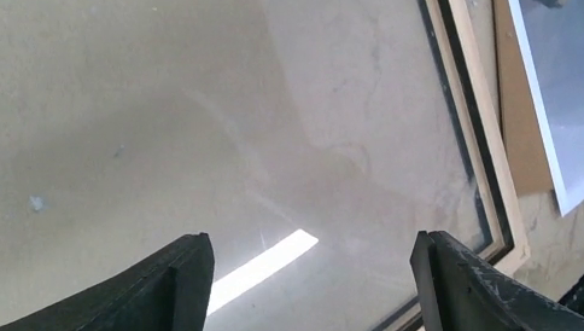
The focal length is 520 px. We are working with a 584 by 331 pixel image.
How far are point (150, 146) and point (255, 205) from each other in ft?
0.190

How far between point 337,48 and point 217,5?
7.0 centimetres

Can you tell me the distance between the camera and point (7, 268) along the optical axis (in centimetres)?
20.7

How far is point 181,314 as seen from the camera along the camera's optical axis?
0.124 metres

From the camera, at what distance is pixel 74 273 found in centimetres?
21.8

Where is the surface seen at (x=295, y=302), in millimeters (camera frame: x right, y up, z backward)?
(2, -71, -270)

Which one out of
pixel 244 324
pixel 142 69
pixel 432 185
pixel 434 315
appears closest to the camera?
pixel 434 315

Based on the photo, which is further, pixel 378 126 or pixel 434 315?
pixel 378 126

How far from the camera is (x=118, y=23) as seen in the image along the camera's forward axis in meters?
0.226

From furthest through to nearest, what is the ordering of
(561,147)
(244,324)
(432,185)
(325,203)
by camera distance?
1. (561,147)
2. (432,185)
3. (325,203)
4. (244,324)

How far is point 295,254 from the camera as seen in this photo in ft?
0.886

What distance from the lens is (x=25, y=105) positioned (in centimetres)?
20.9

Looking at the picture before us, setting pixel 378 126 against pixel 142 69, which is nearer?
pixel 142 69

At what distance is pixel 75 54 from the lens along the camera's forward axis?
217mm

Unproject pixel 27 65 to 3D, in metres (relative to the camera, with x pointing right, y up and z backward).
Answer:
(-0.101, 0.039, -0.209)

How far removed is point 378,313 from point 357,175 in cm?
8.1

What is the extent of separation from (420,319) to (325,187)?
104mm

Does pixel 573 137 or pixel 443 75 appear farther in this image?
pixel 573 137

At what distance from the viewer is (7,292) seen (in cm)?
20.7

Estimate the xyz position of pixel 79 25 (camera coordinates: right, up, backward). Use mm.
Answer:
(-86, 57, -218)

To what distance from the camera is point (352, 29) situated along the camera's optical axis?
0.288 m

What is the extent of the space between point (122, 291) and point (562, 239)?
0.389 metres

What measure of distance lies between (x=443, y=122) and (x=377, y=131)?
55 millimetres
